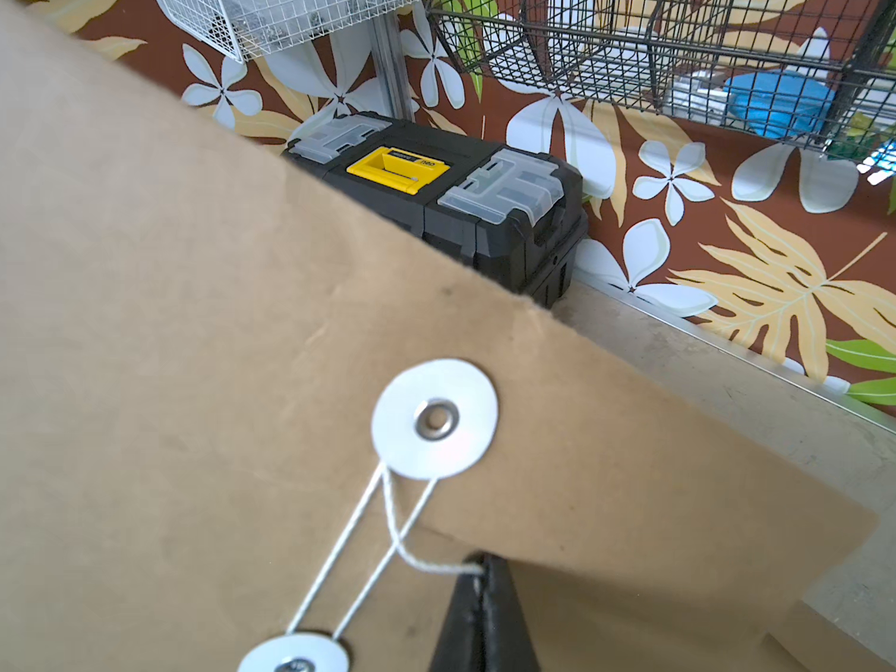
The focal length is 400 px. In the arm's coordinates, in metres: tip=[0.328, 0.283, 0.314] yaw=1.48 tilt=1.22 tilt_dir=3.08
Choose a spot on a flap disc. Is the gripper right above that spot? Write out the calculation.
Flap disc: pixel (434, 419)
Spot straight below the gripper: (481, 578)
Offset right in the image ≈ -0.006 m
Offset up in the image ≈ 0.014 m
Image right, in the arm's axes = (cos(yaw), sin(yaw)) = (cos(1.48), sin(1.48)) = (0.091, 0.996)
Image up, in the arm's axes = (-sin(yaw), cos(yaw)) = (-0.996, 0.091)
Move = offset right · image right + offset up · image up = -0.006 · (0.091, 0.996) + 0.014 · (-0.996, 0.091) = (-0.014, -0.005) m
New position = tip + move = (0.328, 0.283) + (-0.014, -0.005) = (0.314, 0.278) m
Length of the move = √((-0.014)² + (-0.005)²) = 0.015 m
Lined up (within 0.02 m)? 0.015 < 0.02, so yes
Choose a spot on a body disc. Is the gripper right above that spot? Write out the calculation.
Body disc: pixel (292, 669)
Spot straight below the gripper: (481, 578)
Offset right in the image ≈ -0.042 m
Offset up in the image ≈ -0.017 m
Image right, in the arm's axes = (cos(yaw), sin(yaw)) = (cos(1.48), sin(1.48)) = (0.091, 0.996)
Image up, in the arm's axes = (-sin(yaw), cos(yaw)) = (-0.996, 0.091)
Move = offset right · image right + offset up · image up = -0.042 · (0.091, 0.996) + (-0.017) · (-0.996, 0.091) = (0.013, -0.043) m
New position = tip + move = (0.328, 0.283) + (0.013, -0.043) = (0.341, 0.240) m
Length of the move = √(0.013² + (-0.043)²) = 0.045 m
Lined up (within 0.02 m)? 0.045 ≥ 0.02, so no
